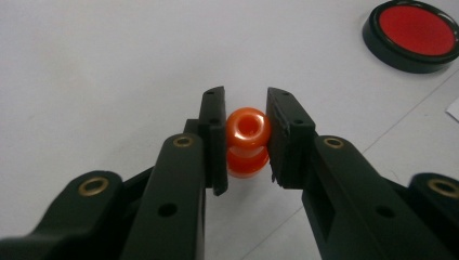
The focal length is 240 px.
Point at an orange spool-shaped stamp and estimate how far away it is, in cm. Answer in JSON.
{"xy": [247, 122], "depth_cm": 10.4}
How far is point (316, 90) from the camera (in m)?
0.163
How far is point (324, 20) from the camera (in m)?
0.197
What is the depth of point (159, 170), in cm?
6.5
